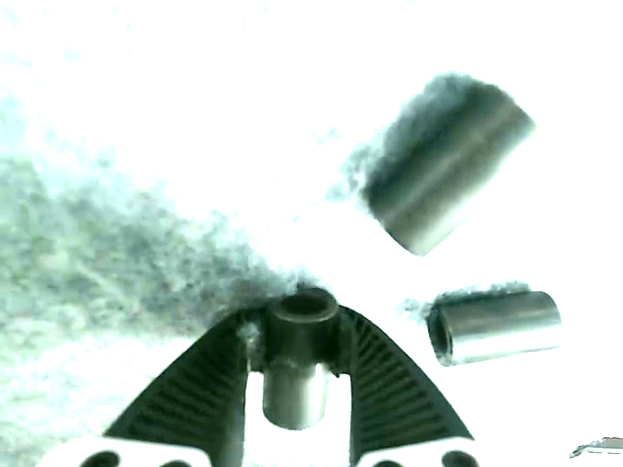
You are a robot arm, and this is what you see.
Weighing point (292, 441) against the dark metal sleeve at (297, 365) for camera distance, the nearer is the dark metal sleeve at (297, 365).
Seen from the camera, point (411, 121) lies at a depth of 0.091m.
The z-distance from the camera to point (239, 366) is 0.098m.
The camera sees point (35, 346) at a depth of 0.111m.
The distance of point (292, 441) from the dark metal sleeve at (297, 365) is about 0.070m.
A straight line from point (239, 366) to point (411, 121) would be 0.065m long.
